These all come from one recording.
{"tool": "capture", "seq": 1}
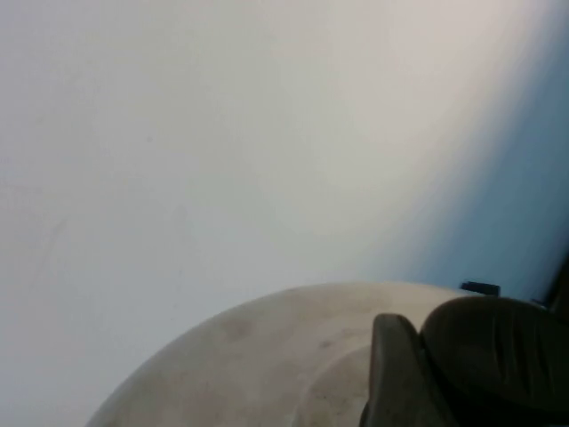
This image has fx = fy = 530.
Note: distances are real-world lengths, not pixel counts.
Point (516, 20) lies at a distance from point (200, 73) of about 34 cm.
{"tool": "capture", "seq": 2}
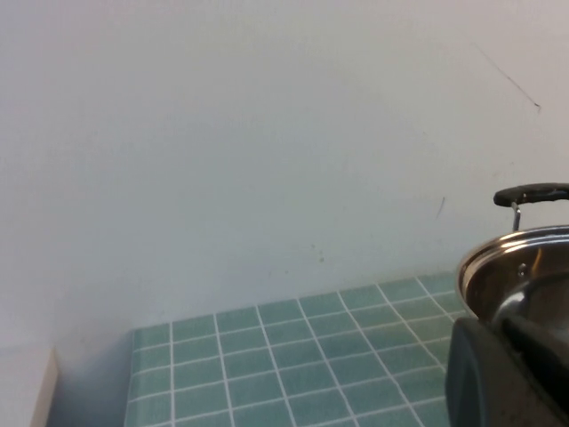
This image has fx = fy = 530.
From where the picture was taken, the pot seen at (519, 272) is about 45 cm away.
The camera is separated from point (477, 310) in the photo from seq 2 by 41 cm.
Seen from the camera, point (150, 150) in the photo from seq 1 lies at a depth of 39 cm.
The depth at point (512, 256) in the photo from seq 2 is 44 cm.
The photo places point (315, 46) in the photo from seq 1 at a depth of 43 cm.
